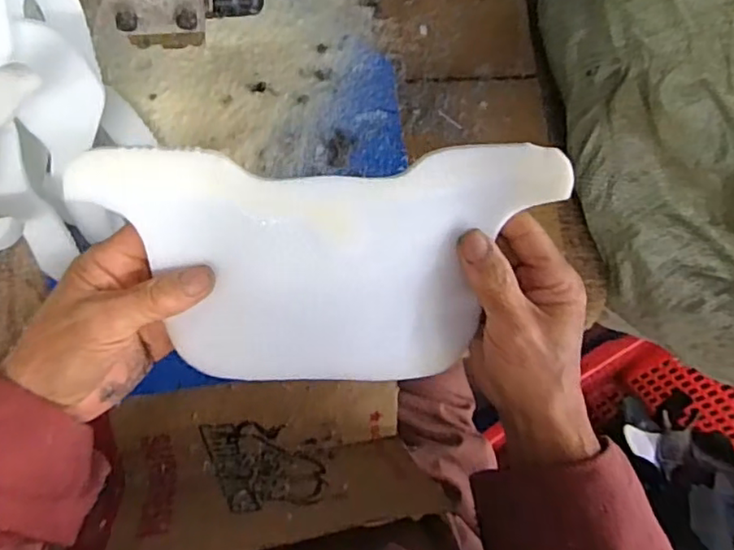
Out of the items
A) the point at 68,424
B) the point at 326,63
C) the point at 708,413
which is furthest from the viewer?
the point at 708,413

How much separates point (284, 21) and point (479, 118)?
0.188 meters

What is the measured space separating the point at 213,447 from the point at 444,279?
0.274 m

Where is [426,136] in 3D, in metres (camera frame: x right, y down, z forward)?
(0.051, -0.120, 0.521)

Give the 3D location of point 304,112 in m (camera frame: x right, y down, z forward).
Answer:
(-0.053, -0.137, 0.499)

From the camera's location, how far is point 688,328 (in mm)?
522

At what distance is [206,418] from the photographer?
1.635ft

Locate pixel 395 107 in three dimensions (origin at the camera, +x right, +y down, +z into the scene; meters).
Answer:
(0.024, -0.144, 0.515)

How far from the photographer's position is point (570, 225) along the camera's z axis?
0.544 meters

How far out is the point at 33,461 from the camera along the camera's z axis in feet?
0.964

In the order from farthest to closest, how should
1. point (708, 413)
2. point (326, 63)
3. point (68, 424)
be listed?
point (708, 413) > point (326, 63) > point (68, 424)

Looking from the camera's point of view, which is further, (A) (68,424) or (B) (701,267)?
(B) (701,267)

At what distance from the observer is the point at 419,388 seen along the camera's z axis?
556mm

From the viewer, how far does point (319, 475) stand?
48.9 centimetres

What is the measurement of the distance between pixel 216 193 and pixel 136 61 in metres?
0.237

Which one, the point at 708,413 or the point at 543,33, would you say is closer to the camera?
the point at 543,33

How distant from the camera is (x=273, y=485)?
0.479 metres

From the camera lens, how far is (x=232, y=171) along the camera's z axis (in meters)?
0.311

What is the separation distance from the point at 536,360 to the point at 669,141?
0.726 feet

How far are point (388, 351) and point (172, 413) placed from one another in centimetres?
22.4

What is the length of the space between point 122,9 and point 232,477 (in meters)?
0.391

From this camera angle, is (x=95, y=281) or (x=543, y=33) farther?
(x=543, y=33)

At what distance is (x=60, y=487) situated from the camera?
314 mm
